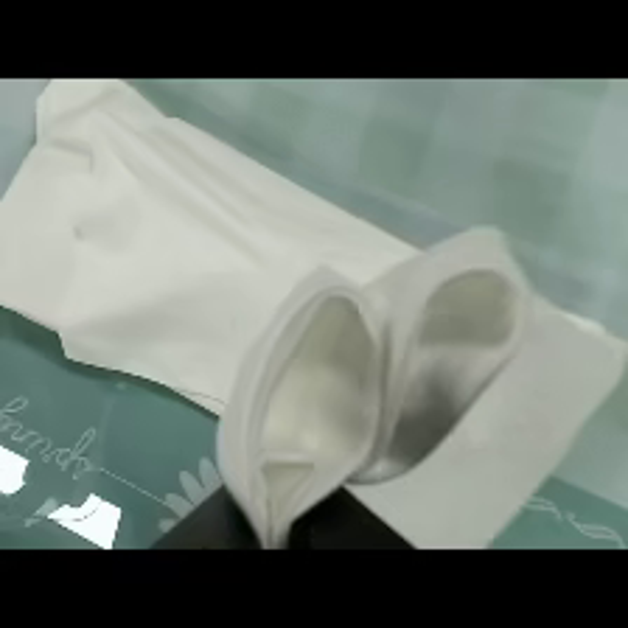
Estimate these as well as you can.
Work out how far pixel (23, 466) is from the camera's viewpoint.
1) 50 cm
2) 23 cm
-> 1
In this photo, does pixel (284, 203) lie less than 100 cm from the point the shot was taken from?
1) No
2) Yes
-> 2
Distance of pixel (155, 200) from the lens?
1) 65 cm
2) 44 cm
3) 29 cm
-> 2
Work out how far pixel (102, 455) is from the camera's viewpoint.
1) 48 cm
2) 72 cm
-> 1
